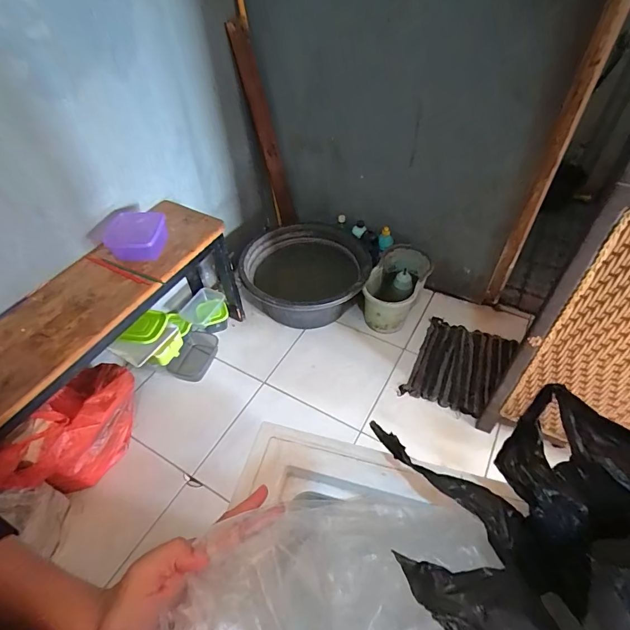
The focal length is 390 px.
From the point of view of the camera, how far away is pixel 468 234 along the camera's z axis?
6.245 feet

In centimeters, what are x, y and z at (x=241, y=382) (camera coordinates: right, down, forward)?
(-27.8, 25.5, 146.9)

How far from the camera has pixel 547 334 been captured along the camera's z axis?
937 millimetres

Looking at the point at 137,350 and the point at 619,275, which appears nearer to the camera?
the point at 619,275

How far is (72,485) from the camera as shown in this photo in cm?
112.5

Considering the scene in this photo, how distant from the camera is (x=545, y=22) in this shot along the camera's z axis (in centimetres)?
113.5

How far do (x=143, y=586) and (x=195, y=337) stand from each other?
1.358 m

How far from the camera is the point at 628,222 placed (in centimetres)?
70.0

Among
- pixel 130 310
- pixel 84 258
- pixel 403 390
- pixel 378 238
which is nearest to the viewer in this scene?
pixel 130 310

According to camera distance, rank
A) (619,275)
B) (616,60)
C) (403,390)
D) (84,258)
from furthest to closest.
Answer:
1. (616,60)
2. (403,390)
3. (84,258)
4. (619,275)

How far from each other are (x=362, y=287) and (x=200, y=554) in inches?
50.14

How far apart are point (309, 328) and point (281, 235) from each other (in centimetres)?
43.4

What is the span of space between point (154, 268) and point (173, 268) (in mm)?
59

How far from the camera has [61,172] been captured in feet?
3.391

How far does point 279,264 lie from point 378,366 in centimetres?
69.9

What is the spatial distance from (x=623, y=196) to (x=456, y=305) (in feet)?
3.476

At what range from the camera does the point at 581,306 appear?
0.856 m

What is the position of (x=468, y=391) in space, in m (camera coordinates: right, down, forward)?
(0.565, 0.280, 1.427)

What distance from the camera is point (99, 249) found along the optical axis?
1199 millimetres

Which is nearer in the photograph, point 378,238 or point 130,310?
point 130,310

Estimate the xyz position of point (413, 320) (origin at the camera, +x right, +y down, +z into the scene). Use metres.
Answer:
(0.413, 0.022, 1.637)

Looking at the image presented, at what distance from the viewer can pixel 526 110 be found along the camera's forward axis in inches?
54.47

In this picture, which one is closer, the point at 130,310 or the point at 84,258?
the point at 130,310
